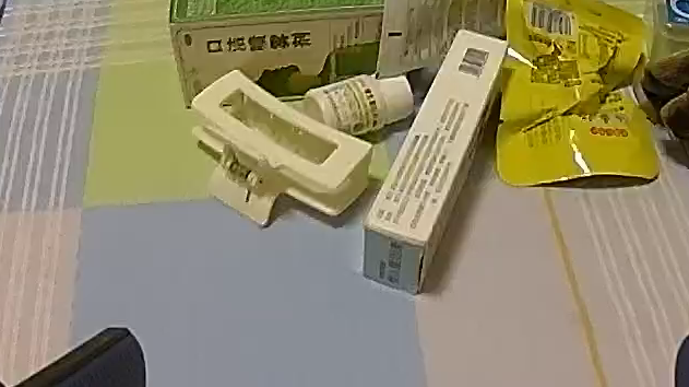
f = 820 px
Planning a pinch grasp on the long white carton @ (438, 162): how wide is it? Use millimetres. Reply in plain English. The width of the long white carton @ (438, 162) is 30 mm.
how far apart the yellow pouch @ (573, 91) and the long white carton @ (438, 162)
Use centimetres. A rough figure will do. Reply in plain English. The distance from the yellow pouch @ (573, 91) to the long white carton @ (438, 162) is 9 cm.
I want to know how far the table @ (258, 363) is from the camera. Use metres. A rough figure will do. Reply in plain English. The distance from the camera to the table @ (258, 363) is 0.32 m.
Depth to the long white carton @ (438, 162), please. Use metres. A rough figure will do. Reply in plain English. Measured from the camera, the long white carton @ (438, 162) is 0.34 m away.
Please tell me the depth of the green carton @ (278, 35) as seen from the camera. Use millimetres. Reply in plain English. In this image, the depth of the green carton @ (278, 35) is roughly 378 mm.
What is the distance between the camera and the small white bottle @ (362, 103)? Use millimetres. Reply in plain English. In camera coordinates, the small white bottle @ (362, 103) has a depth of 378 mm.
